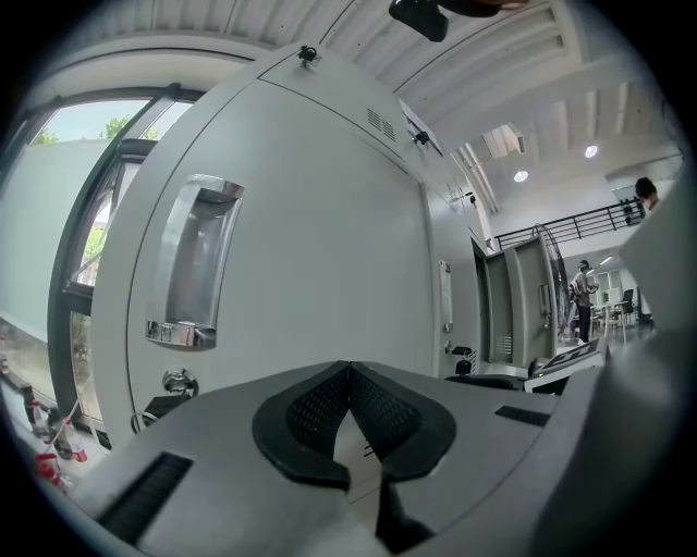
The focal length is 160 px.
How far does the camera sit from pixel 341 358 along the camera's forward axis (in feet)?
0.399

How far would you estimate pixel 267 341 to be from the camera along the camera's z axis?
3.68 inches

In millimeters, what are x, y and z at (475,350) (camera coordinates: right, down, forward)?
(309, 178, 325)

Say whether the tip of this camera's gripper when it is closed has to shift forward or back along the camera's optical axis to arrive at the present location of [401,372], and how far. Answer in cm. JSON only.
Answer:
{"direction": "back", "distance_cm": 2.2}

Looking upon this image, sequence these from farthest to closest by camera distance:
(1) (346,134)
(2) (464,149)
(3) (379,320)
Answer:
1. (2) (464,149)
2. (1) (346,134)
3. (3) (379,320)

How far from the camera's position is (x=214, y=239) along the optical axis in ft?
0.271

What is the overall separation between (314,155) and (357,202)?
65mm

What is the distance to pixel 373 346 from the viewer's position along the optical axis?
14.1 centimetres

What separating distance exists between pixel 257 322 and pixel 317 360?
0.164 feet

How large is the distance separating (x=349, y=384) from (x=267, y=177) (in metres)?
0.162

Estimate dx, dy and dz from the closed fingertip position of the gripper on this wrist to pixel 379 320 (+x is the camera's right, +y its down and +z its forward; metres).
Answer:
(0.021, -0.014, 0.041)

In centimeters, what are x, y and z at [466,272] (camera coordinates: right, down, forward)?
(27.5, -1.4, 33.7)

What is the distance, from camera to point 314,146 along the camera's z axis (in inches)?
5.41

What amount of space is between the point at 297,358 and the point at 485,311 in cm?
74.1

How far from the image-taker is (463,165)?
3.171 meters

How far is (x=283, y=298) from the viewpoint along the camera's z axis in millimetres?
104

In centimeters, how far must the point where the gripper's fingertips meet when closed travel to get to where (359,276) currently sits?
6.5

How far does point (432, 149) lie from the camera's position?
15.57 inches

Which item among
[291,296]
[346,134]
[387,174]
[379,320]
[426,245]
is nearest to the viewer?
[291,296]

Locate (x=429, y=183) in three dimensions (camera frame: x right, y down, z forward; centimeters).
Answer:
(16.9, -20.1, 29.7)

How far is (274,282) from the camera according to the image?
0.102m

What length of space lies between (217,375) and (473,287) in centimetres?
48.4

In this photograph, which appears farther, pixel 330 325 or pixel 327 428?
pixel 330 325

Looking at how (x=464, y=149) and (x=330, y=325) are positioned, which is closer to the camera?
(x=330, y=325)

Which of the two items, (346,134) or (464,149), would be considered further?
(464,149)

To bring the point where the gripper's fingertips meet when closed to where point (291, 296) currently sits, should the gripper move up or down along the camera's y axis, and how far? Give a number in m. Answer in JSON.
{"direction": "up", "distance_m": 0.041}

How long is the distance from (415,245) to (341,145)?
157 mm
